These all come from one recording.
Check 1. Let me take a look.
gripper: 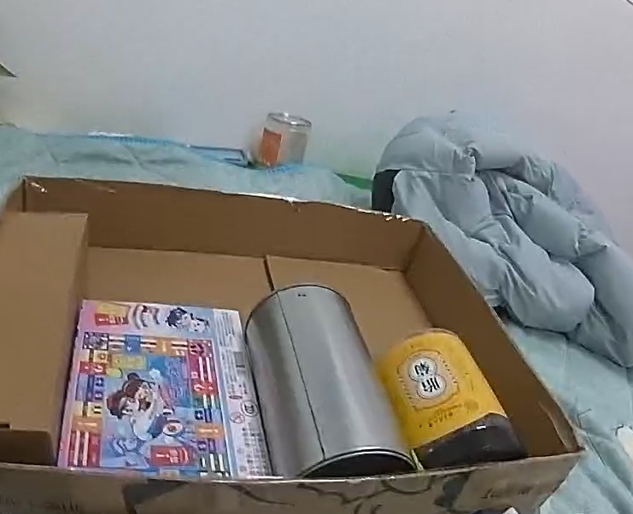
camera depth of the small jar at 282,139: 94.9 cm.
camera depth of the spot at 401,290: 60.7 cm.
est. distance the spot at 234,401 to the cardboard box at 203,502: 9.6 cm.
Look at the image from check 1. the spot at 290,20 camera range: 93.4 cm.
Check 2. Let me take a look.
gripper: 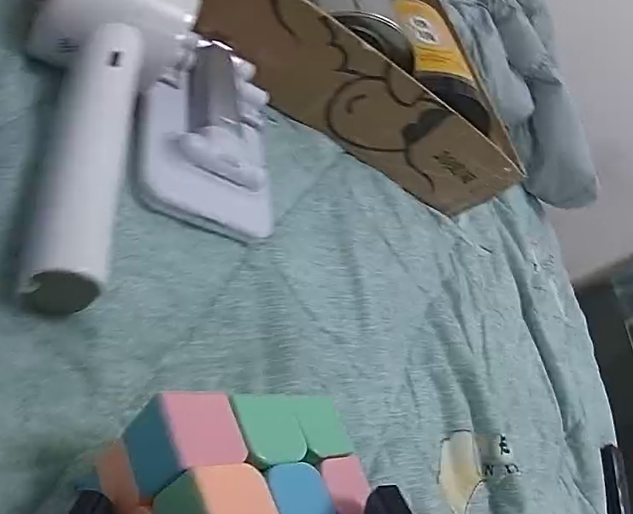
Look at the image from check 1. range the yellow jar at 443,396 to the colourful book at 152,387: 19.7 cm.
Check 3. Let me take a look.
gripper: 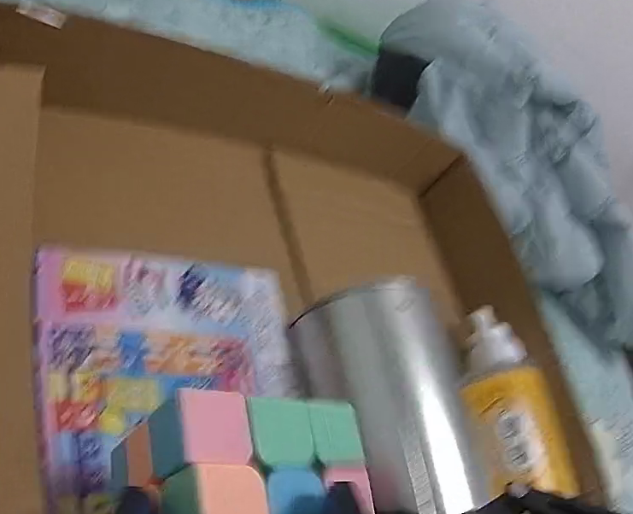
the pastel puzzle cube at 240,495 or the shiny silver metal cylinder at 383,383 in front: The pastel puzzle cube.
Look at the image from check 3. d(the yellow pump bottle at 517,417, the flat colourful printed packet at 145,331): 20.8 cm.
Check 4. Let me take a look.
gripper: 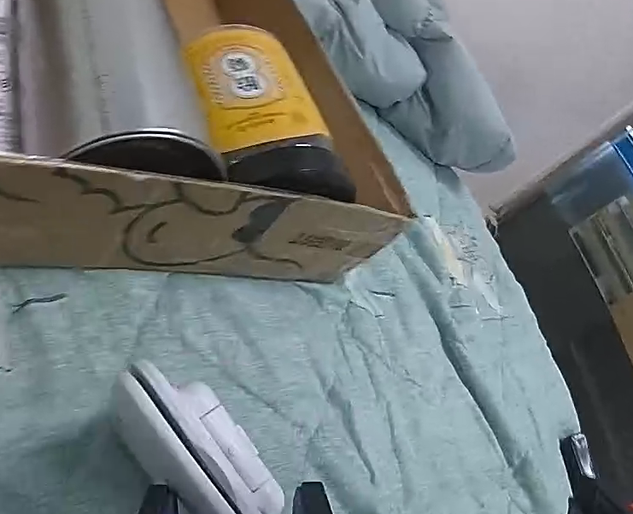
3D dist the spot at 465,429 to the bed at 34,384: 31.1 cm.
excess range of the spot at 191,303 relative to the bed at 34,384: 8.3 cm.
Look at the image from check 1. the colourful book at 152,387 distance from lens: 33.5 cm.
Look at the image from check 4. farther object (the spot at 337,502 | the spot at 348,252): The spot at 348,252.
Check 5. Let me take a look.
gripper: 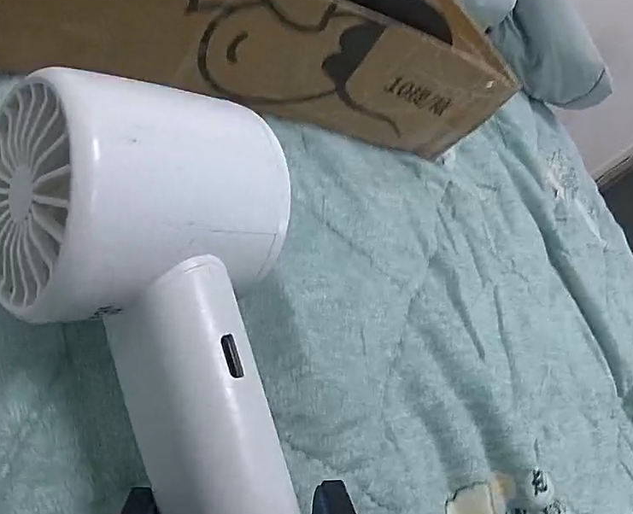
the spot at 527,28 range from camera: 56.5 cm.
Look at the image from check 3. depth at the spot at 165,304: 24.1 cm.
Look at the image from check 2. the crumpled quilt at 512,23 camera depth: 66.5 cm.
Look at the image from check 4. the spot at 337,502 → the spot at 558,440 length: 37.4 cm.
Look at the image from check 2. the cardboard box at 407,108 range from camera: 33.1 cm.
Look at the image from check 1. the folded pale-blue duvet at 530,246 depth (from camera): 64.1 cm.
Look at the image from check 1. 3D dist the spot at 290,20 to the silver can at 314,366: 79.7 cm.
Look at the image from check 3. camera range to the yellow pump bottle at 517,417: 27.8 cm.
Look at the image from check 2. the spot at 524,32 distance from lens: 66.9 cm.
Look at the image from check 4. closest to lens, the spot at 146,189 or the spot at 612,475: The spot at 146,189.
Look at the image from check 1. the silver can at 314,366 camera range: 33.3 cm.
